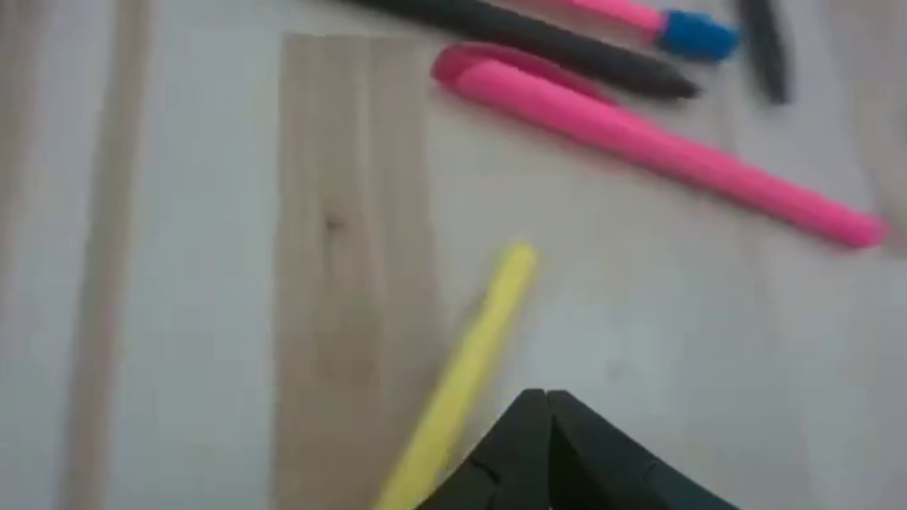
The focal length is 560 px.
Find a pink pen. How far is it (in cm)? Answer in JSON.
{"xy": [496, 76], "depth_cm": 15.3}
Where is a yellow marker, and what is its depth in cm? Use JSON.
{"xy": [474, 362], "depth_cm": 13.7}
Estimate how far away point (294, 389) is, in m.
0.132
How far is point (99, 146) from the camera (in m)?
0.140
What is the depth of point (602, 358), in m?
0.147
